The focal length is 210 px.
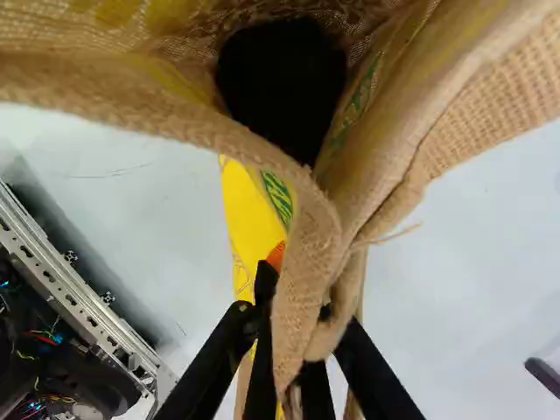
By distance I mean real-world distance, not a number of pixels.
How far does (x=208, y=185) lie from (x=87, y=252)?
279mm

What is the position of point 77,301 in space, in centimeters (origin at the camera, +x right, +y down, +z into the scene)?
(-35.6, 14.0, 34.2)

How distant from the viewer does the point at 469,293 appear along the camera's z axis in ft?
1.421

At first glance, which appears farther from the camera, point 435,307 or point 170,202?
point 435,307

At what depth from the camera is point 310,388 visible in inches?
3.34

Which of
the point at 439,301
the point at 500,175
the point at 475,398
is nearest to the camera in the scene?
the point at 500,175

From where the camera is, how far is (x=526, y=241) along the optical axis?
0.392m

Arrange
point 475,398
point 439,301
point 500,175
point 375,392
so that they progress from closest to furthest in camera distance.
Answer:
point 375,392, point 500,175, point 439,301, point 475,398

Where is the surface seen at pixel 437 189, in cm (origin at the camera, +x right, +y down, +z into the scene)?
(25.8, -5.0, 36.0)

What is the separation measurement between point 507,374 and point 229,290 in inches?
29.66

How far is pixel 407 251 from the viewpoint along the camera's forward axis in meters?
0.401

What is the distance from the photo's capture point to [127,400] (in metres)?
0.366

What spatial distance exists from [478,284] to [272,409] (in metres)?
0.533

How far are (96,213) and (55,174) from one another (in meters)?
0.093

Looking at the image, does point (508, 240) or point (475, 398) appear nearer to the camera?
point (508, 240)

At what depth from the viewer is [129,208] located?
1.229ft

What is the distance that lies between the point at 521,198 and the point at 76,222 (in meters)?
0.813

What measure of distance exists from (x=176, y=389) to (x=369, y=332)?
1.587ft

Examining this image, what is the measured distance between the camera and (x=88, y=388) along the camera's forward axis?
0.328 m

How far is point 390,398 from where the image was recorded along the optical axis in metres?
0.080

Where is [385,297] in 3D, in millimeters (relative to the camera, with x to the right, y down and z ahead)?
(203, 165, 437)

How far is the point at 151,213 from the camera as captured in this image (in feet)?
1.245

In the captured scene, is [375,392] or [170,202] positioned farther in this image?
[170,202]
